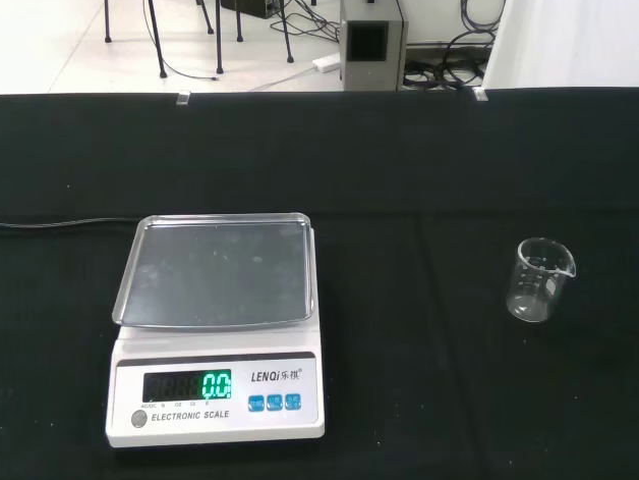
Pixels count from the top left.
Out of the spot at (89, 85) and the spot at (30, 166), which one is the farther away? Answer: spot at (89, 85)
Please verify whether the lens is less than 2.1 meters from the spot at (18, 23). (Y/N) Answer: N.
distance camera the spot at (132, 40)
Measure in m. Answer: 2.92
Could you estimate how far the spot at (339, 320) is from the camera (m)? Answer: 0.67
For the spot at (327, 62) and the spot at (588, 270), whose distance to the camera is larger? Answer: spot at (327, 62)
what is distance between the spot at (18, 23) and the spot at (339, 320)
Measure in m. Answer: 3.01
